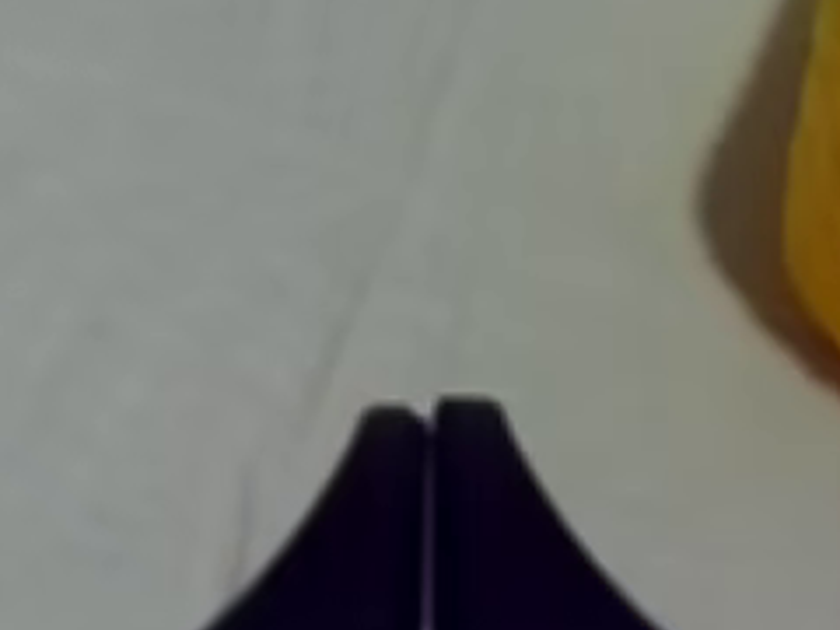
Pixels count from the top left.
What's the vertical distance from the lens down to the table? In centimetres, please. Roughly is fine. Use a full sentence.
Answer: The camera is 26 centimeters above the table.
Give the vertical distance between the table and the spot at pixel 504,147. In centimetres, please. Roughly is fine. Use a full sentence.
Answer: Measured up from the table, the spot at pixel 504,147 is at 0 centimeters.
